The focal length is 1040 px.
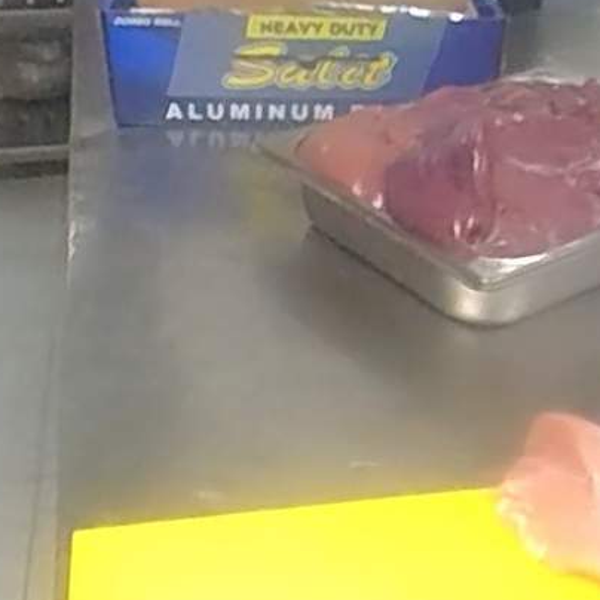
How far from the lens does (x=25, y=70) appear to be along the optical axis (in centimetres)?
278.4

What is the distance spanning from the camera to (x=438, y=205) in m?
0.69

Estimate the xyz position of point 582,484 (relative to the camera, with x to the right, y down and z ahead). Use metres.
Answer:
(0.139, 0.091, 0.502)

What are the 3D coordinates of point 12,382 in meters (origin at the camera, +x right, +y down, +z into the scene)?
(-0.574, 0.165, 2.090)

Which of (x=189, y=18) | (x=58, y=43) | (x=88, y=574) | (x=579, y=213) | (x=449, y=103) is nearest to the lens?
(x=88, y=574)

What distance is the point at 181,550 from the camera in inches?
20.71

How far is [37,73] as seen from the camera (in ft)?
9.09

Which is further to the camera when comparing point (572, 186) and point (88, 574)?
point (572, 186)

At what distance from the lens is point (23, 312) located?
2.16m

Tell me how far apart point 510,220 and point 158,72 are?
408 mm

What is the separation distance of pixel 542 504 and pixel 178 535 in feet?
0.60

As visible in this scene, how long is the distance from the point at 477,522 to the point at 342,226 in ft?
0.91

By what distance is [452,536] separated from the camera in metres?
0.52

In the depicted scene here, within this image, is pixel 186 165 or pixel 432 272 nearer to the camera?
pixel 432 272

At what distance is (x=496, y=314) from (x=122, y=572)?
30.7 centimetres

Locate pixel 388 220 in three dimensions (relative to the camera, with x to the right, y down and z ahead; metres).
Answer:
(0.060, -0.054, 0.703)

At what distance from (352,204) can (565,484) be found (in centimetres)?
26.7

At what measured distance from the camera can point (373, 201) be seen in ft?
2.39

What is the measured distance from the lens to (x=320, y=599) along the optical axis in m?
0.52

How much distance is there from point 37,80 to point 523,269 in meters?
2.38

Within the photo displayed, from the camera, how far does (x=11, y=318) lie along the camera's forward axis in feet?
7.06

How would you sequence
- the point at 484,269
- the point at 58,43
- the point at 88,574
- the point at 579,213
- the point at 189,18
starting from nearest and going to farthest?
the point at 88,574
the point at 484,269
the point at 579,213
the point at 189,18
the point at 58,43

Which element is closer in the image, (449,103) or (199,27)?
(449,103)
